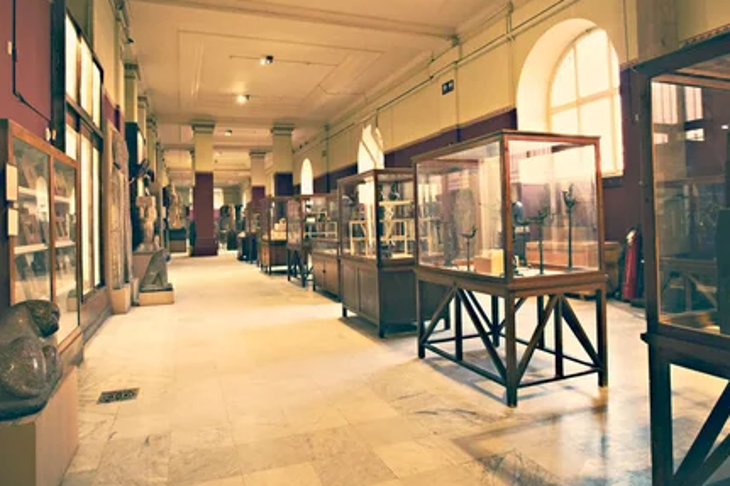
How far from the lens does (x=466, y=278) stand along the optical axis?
13.6 feet

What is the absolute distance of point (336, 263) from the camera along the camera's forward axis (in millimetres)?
8441

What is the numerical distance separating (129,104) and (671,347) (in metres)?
12.1

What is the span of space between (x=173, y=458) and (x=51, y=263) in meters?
1.43

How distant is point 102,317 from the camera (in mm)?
7039

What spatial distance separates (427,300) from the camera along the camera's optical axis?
5605mm

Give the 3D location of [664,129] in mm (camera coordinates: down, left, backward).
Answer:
(-475, -1249, -2086)

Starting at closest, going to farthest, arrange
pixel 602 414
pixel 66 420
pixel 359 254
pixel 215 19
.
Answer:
1. pixel 66 420
2. pixel 602 414
3. pixel 359 254
4. pixel 215 19

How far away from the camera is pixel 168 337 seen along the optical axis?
6.12m

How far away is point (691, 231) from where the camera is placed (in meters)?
2.16

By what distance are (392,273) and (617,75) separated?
4.91 metres

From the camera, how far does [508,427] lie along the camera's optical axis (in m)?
3.29

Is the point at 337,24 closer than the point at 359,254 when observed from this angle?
No

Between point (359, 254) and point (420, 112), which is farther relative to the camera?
point (420, 112)

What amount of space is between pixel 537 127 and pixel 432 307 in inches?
197

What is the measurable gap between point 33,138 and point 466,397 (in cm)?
331

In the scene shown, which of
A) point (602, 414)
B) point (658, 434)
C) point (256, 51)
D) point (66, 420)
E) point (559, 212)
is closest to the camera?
point (658, 434)

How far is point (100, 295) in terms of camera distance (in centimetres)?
693

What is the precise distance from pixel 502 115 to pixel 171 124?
1374 centimetres

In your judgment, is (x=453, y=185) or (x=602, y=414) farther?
(x=453, y=185)

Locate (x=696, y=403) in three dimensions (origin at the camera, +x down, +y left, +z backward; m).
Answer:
(1.09, -2.27, -3.54)

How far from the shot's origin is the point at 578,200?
437 centimetres

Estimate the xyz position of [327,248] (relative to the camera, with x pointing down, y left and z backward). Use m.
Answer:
(0.07, 0.66, -9.02)
